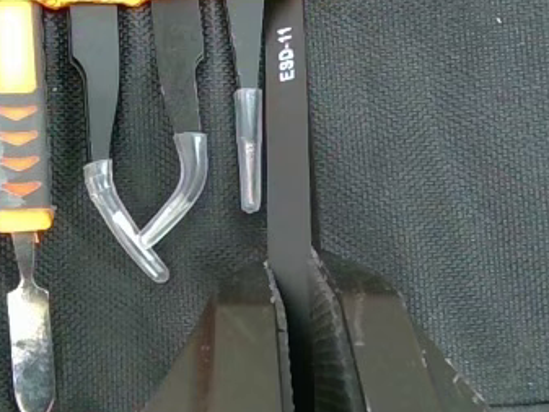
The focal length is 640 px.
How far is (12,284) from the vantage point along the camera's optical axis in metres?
0.109

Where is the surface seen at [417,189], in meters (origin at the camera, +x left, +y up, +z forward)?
(-0.025, 0.003, 0.115)

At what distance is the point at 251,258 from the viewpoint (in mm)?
113

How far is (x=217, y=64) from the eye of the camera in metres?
0.118

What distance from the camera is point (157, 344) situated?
0.361 feet

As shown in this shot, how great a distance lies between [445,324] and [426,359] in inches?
1.81

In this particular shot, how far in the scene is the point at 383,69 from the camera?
118mm

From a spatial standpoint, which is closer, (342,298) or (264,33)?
(342,298)

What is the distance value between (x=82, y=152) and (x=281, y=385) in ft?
0.226

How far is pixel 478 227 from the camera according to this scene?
0.116 meters

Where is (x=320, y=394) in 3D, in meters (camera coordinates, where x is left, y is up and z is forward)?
(-0.005, -0.023, 0.079)

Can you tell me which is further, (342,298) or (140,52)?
(140,52)

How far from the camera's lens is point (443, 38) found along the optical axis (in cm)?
11.9

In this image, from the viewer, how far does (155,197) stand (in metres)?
0.115

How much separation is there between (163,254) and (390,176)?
43mm

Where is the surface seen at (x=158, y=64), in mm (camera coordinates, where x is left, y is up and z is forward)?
(21, 26, 115)

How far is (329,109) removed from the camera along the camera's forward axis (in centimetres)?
11.6

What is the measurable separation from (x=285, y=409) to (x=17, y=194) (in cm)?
6.5

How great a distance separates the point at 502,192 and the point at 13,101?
0.088m

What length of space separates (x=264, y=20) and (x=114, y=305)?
5.9 cm
